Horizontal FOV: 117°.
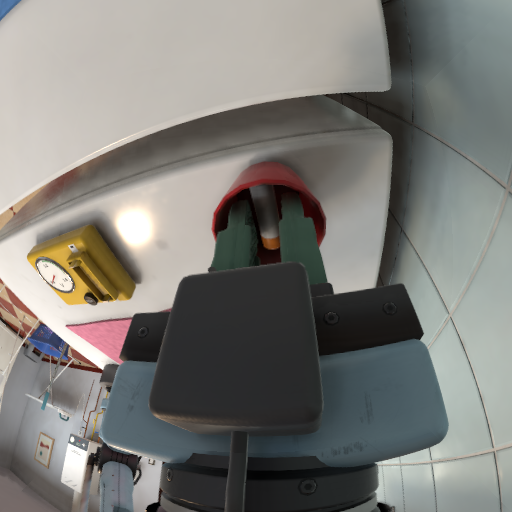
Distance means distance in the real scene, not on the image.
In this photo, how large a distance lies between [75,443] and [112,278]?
11.324 ft

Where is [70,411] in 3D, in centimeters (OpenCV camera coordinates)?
(-273.4, 229.2, 246.9)

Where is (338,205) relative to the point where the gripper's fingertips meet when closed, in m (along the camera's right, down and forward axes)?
(0.056, -0.013, 0.028)

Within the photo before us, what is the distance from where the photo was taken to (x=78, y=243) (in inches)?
7.26

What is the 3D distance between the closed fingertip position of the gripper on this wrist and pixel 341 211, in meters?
0.07

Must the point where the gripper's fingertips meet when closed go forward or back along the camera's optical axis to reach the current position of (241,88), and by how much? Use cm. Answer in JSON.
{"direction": "back", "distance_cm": 2.7}

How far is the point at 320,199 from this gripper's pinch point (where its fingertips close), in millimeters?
51

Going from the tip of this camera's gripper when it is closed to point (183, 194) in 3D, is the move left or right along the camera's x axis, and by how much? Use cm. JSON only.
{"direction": "left", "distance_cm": 6.3}

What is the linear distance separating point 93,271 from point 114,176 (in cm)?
9.3

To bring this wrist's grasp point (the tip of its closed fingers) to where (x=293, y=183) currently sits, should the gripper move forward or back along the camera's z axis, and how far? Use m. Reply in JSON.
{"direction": "back", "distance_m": 0.032}

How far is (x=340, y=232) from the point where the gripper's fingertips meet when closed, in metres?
0.08

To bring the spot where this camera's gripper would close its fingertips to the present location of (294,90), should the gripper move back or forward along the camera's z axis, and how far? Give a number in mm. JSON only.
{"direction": "back", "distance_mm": 27}

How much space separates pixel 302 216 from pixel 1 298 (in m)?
3.80

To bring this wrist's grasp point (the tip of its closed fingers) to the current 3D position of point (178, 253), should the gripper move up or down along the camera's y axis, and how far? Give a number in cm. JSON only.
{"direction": "down", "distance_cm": 2.3}

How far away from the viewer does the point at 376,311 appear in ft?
0.21

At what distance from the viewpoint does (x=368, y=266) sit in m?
0.23

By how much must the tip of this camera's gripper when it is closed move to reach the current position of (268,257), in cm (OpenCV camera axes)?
(0.1, 2.7, 1.6)

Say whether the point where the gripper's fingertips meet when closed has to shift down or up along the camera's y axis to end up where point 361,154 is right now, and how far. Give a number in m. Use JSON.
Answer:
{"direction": "up", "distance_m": 0.045}

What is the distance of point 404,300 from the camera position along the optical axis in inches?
2.54

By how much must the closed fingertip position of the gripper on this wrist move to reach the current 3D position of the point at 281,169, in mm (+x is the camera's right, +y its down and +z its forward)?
(8, -27, -11)
